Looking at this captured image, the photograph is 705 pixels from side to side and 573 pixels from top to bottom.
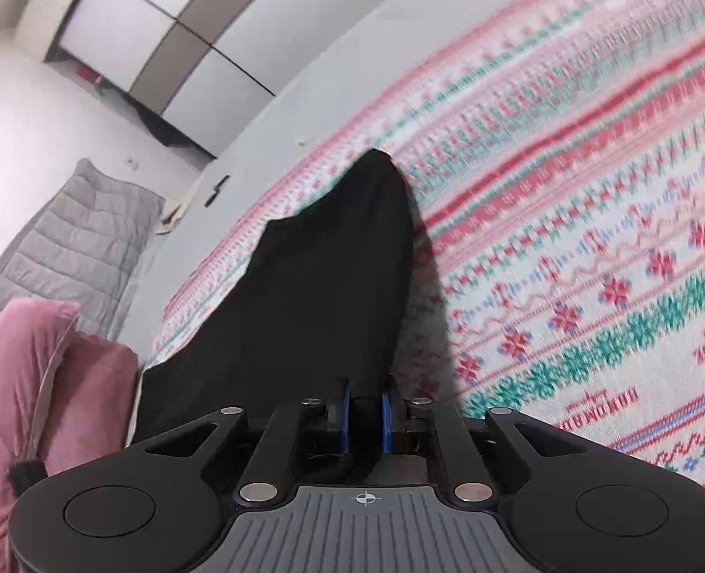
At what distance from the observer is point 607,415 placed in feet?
0.40

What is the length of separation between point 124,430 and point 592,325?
79.9 centimetres

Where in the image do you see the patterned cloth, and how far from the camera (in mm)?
[612, 252], 151 mm

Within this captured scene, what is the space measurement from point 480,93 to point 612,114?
0.491 ft

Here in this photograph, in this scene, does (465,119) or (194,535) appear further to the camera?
(465,119)

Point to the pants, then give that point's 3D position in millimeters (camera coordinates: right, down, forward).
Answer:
(328,272), at (-21, -12, 308)

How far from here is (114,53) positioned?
159.7cm

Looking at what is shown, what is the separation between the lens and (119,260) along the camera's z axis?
138.1 centimetres

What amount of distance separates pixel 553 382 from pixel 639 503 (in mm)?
117

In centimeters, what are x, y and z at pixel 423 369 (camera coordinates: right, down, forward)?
(4.2, 4.9, 20.6)

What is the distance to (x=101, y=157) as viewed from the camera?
66.26 inches

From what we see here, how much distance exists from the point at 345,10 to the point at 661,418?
7.064 ft

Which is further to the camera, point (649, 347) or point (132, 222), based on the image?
point (132, 222)

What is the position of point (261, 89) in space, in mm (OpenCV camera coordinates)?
(-571, -1209, 1935)

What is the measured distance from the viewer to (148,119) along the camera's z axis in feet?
6.71

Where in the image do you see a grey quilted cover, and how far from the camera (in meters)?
(73, 237), 1.280 meters

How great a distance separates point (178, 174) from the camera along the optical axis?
2172 mm

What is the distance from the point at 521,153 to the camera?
0.753 feet

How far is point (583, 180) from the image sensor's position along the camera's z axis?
182 millimetres

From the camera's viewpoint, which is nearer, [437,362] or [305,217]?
[437,362]
